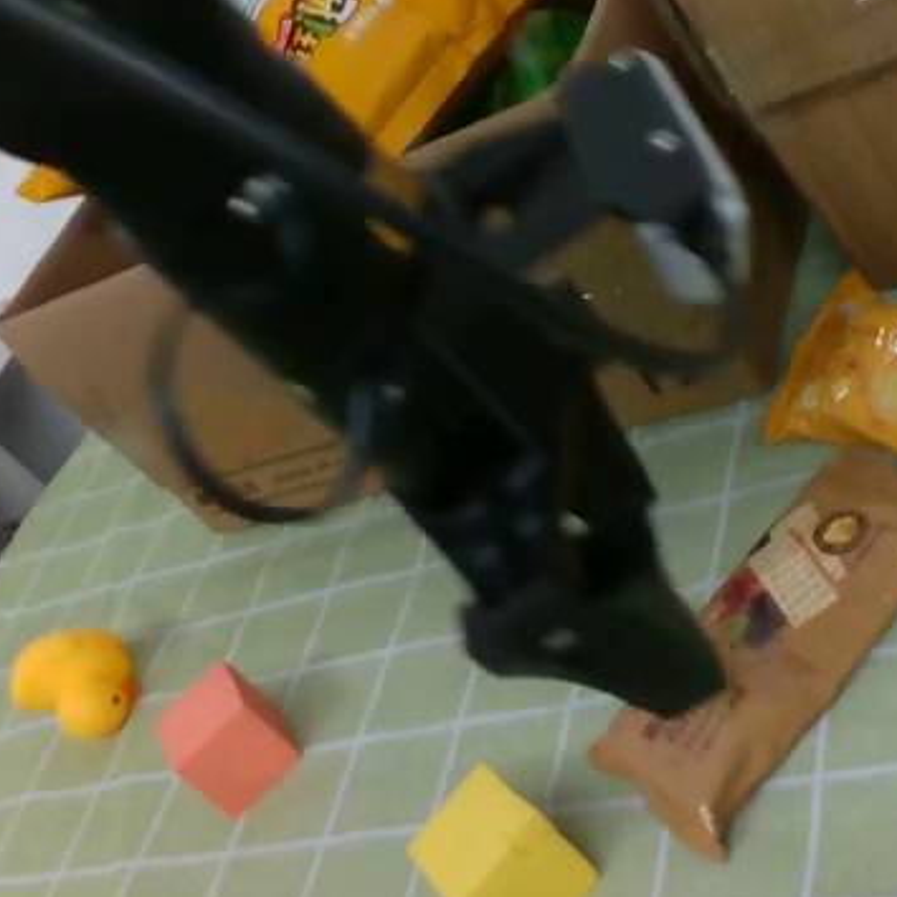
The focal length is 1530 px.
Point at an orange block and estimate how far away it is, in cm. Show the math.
Position in the image: (226, 736)
Edge pixels: (183, 696), (273, 786)
Apparent size = √((273 − 183)² + (786 − 696)²) = 127 px
Actual size ≈ 4.9 cm
Depth = focal length × actual size / apparent size = 1530 × 4.9 / 127 = 59.0 cm
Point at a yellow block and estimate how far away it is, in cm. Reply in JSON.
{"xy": [490, 855], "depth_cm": 45.7}
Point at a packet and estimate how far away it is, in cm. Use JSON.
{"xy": [862, 533], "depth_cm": 49.5}
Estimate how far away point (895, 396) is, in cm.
52.4
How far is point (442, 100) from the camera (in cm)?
58.1
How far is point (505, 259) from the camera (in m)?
0.371
